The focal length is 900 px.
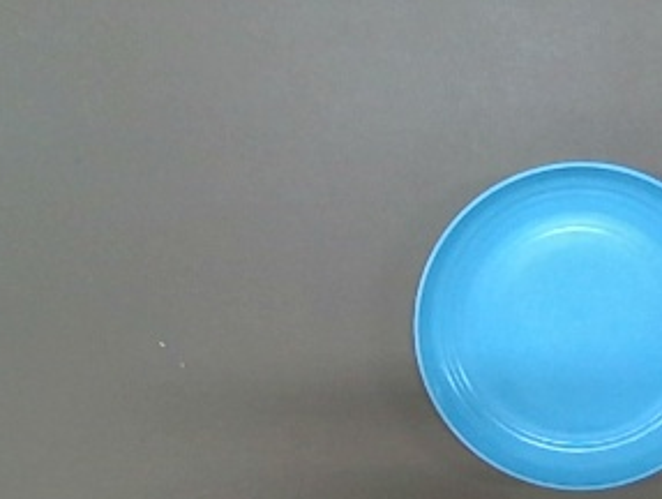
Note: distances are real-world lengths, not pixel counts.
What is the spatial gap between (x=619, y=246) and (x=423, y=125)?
0.140m

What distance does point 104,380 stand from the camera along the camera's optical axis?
1.964 feet

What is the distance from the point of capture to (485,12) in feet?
1.752

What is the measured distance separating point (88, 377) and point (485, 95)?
30.8 cm

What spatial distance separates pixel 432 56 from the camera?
1.779ft

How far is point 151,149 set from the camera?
581 mm

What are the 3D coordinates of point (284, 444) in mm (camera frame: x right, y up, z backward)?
(-28, -124, -579)

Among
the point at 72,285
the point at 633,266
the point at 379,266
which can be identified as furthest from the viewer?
the point at 72,285

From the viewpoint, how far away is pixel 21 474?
61.5 centimetres

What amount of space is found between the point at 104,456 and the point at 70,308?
9.7 centimetres

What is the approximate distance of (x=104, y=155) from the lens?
0.587 meters

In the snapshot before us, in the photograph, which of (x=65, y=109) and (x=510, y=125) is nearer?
(x=510, y=125)

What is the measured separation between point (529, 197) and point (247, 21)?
202 millimetres

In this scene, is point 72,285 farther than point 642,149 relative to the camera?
Yes

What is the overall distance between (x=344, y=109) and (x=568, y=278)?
17.1cm

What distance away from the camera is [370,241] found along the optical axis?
0.558 metres

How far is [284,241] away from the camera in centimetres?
56.9

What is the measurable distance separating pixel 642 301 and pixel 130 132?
332 millimetres

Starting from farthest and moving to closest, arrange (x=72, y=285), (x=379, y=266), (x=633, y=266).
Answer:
(x=72, y=285) > (x=379, y=266) > (x=633, y=266)

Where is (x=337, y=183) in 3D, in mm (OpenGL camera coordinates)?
(6, 40, -560)

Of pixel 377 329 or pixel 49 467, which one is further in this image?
pixel 49 467

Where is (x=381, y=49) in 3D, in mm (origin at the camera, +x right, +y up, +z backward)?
(32, 121, -548)

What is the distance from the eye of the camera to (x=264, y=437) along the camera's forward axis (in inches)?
22.88
